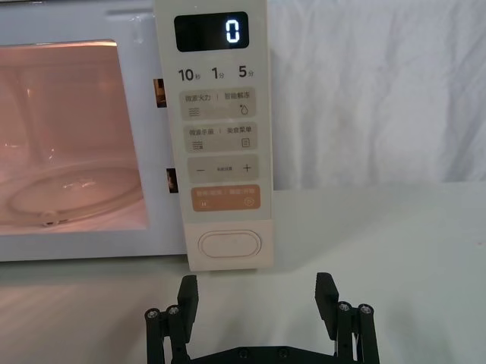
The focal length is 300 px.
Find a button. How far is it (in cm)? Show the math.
Location: (237, 243)
Endpoints: (198, 244), (260, 244)
Size in pixels = 260 - 198 = 62 px
Actual size: about 5.6 cm
Depth = focal length * actual size / size in pixels = 300 * 5.6 / 62 = 27.1 cm
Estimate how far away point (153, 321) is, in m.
0.144
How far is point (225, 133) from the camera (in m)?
0.236
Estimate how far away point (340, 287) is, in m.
0.275
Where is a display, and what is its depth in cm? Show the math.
Location: (222, 30)
Endpoints: (175, 34), (247, 29)
Size in pixels = sqrt((247 - 175)^2 + (34 - 29)^2) = 72 px
Actual size: about 5.1 cm
Depth = focal length * actual size / size in pixels = 300 * 5.1 / 72 = 21.2 cm
